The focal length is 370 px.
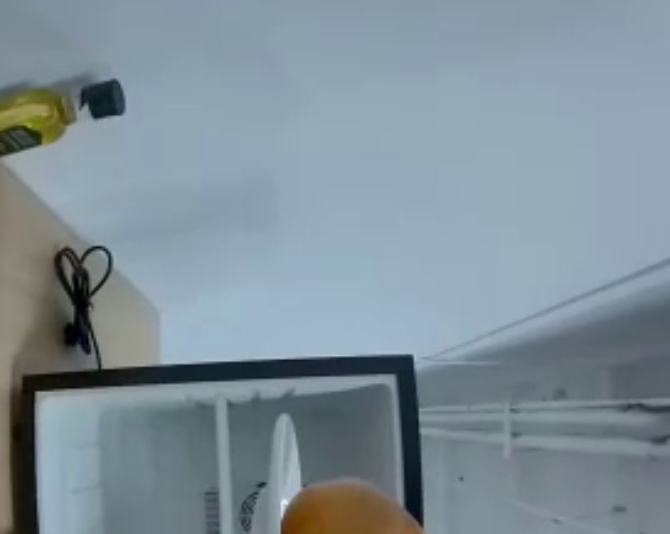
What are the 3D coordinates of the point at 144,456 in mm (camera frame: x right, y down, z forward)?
(-281, 271, 450)

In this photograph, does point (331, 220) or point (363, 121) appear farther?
point (331, 220)

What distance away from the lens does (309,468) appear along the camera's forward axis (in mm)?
477

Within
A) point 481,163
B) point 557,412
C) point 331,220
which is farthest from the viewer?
point 557,412

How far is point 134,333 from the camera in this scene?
0.752m

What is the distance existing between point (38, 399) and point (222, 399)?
0.213 meters

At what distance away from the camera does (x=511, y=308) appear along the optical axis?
129.2 cm

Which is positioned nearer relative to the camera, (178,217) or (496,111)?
(496,111)

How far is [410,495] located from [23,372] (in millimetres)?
476

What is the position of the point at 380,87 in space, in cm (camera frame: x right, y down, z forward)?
(5.2, -19.3, 41.7)

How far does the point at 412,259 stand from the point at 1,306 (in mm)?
768

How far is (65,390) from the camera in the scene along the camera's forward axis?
31.4 cm

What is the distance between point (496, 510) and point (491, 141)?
3962mm

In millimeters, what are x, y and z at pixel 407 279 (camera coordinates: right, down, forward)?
(184, 28, 984)

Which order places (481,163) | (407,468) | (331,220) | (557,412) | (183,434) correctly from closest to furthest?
(407,468)
(183,434)
(481,163)
(331,220)
(557,412)

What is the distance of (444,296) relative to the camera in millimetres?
1133

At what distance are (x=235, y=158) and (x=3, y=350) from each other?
370 millimetres

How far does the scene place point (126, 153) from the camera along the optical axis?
431mm

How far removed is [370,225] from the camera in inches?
27.75

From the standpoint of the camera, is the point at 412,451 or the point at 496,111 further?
the point at 496,111

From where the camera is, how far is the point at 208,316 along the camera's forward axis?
109.1 cm

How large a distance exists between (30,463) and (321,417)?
0.399 m

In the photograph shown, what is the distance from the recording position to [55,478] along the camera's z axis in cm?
28.7
